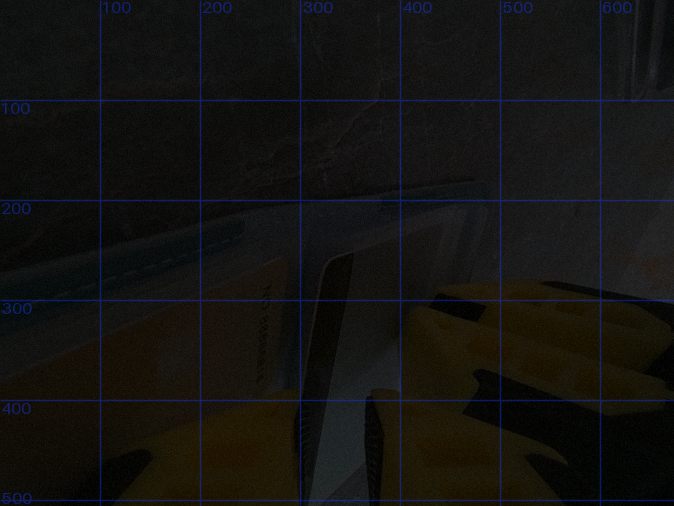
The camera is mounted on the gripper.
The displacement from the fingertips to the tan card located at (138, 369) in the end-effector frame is 3.2 centimetres to the left, 2.7 centimetres up and 1.9 centimetres back.
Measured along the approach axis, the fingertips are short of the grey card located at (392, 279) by 3.0 centimetres.
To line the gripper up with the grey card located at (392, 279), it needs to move 1.5 centimetres to the right.
